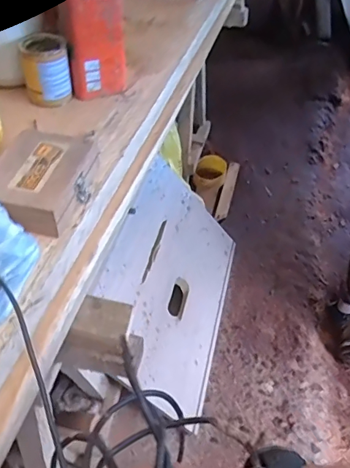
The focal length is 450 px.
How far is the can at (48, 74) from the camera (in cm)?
83.6
